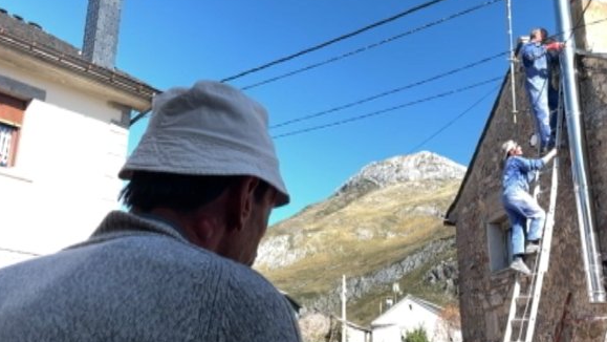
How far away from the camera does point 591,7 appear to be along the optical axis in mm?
8285

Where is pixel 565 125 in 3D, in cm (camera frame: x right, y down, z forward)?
(329, -57, 794)

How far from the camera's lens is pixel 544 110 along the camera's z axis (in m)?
8.08

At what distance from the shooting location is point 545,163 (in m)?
7.90

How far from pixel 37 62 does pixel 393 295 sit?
2579 inches

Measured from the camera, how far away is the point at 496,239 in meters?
9.41

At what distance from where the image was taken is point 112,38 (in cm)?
1190

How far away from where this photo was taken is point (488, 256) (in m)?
9.47

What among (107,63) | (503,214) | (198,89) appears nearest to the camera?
(198,89)

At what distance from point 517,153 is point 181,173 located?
24.8 feet

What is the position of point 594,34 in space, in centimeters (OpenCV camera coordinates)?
(381, -179, 823)

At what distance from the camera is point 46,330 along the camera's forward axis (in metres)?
0.91

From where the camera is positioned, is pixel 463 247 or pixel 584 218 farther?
pixel 463 247

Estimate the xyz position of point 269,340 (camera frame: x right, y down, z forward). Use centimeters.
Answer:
(-5, 24, 93)

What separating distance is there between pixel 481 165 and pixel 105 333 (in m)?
9.76

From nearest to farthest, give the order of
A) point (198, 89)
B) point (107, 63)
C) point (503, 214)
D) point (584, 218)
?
1. point (198, 89)
2. point (584, 218)
3. point (503, 214)
4. point (107, 63)

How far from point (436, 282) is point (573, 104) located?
215 feet

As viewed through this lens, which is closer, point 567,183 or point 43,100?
point 567,183

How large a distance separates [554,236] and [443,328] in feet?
126

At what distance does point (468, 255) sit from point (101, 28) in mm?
7642

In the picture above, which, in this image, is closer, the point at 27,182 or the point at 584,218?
the point at 584,218

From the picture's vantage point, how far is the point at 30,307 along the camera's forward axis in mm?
931

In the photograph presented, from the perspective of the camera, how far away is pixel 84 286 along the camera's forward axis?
3.06ft
